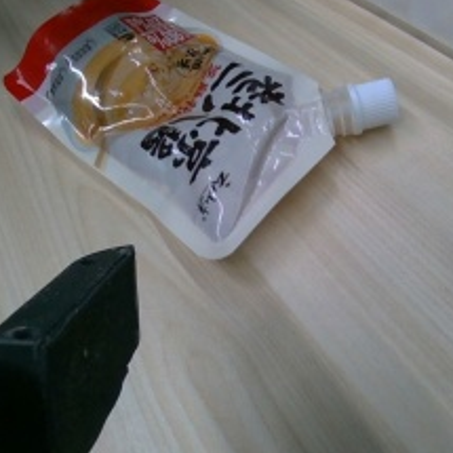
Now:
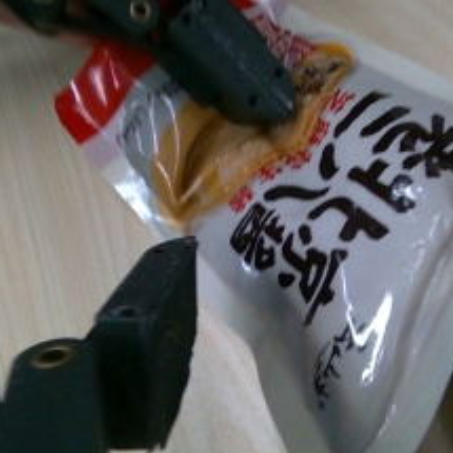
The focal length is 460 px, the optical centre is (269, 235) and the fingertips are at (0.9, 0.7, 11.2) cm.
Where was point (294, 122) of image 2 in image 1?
[185, 86]
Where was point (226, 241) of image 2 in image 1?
[137, 144]
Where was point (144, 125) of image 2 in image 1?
[65, 79]
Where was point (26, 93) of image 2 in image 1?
out of view
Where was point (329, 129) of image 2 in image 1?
[207, 87]
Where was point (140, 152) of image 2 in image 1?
[63, 99]
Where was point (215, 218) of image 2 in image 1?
[127, 133]
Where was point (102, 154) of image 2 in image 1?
[36, 105]
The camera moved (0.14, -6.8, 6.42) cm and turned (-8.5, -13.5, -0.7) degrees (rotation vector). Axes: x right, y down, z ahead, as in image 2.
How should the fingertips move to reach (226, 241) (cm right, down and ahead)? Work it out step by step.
Same point in image 1: (137, 144)
Lens distortion: small
With the camera's turn undone = (137, 144) rotated by (8.5, 13.5, 0.7) degrees = (248, 74)
Parallax in y = 74 - 241 = -167 px
Pixels from centre = 74 - 235 = -161 px
Depth = (focal length * move down - pixels from centre * move ahead) / parallax = (460 * (-6.8) - (-161) * 6.42) / (-167) = (-3128 - (-1033.62)) / (-167) = -2094.38 / (-167) = 12.5 cm
Right of the camera = (x - centre x) * depth / focal length = (226 - 269) * 12.5 / 460 = -1.2 cm
Down from the camera = (y - centre y) * depth / focal length = (241 - 235) * 12.5 / 460 = 0.2 cm
Offset = (right, down, depth) - fingertips = (-1.2, 0.2, 12.5) - (0.9, 0.7, 11.2) = (-2.1, -0.5, 1.3) cm
Between the fingers? maybe
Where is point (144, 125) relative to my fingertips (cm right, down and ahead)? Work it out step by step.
Same point in image 1: (65, 79)
Lens distortion: small
With the camera's turn undone = (65, 79) rotated by (8.5, 13.5, 0.7) degrees = (178, 11)
Parallax in y = 11 - 125 = -114 px
Pixels from centre = 11 - 235 = -224 px
Depth = (focal length * move down - pixels from centre * move ahead) / parallax = (460 * (-6.8) - (-224) * 6.42) / (-114) = (-3128 - (-1438.08)) / (-114) = -1689.92 / (-114) = 14.8 cm
Right of the camera = (x - centre x) * depth / focal length = (144 - 269) * 14.8 / 460 = -4.0 cm
Down from the camera = (y - centre y) * depth / focal length = (125 - 235) * 14.8 / 460 = -3.5 cm
Offset = (right, down, depth) - fingertips = (-4.0, -3.5, 14.8) - (0.9, 0.7, 11.2) = (-4.9, -4.2, 3.6) cm
Between the fingers? no
